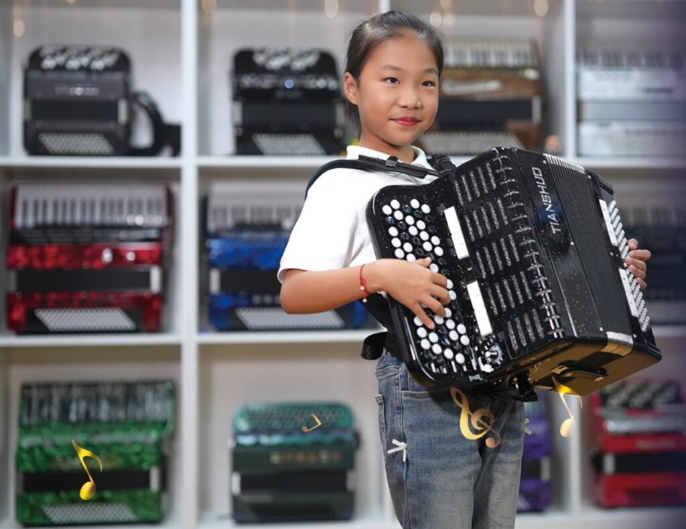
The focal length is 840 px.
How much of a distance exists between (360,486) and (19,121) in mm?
1502

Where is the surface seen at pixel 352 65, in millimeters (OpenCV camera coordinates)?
(14, -306, 1290)

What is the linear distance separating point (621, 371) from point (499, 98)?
54.1 inches

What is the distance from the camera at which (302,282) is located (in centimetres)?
116

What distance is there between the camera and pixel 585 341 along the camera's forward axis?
1.06 m

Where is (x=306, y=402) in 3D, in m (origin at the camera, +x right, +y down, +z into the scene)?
(-0.11, 0.41, 2.49)

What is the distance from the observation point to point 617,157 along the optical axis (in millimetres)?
2406

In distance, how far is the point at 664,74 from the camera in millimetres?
2453

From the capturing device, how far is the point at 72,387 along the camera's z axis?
243 centimetres

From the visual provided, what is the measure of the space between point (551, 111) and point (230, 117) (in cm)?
98

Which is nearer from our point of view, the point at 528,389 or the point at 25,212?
the point at 528,389

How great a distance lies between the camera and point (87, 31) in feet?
8.34

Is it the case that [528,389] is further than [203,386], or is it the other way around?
[203,386]

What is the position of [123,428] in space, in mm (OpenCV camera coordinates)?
(-605, 454, 2318)

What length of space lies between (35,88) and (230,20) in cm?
63

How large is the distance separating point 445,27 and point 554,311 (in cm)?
169

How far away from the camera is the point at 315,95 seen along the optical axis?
93.0 inches

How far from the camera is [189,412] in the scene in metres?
2.28

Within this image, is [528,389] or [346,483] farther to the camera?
[346,483]

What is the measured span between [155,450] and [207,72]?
114cm

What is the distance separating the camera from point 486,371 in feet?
3.59
